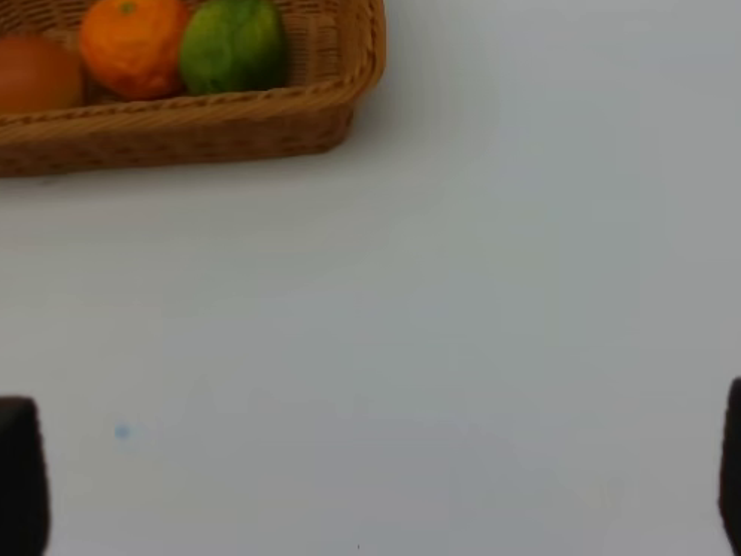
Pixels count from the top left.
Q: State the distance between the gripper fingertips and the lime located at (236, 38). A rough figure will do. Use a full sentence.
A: The gap from the gripper tips to the lime located at (236, 38) is around 43 cm.
